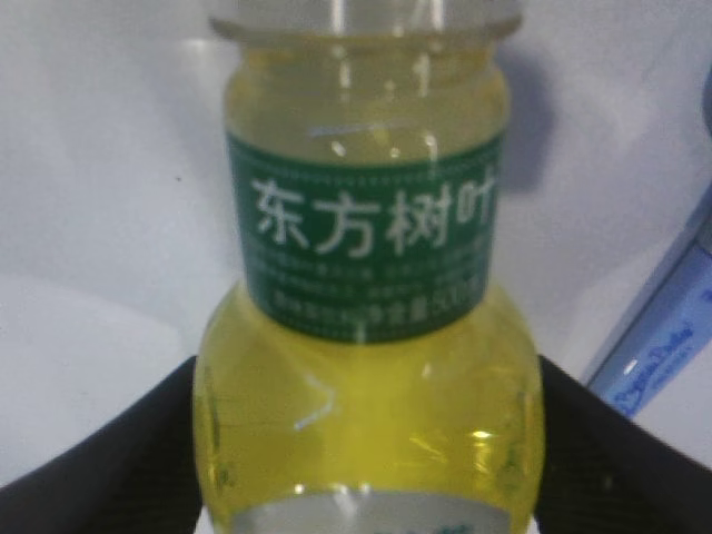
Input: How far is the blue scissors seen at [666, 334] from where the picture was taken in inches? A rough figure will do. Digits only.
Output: 5
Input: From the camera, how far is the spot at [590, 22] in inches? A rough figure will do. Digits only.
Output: 4
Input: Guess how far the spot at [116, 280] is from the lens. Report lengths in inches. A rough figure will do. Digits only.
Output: 5
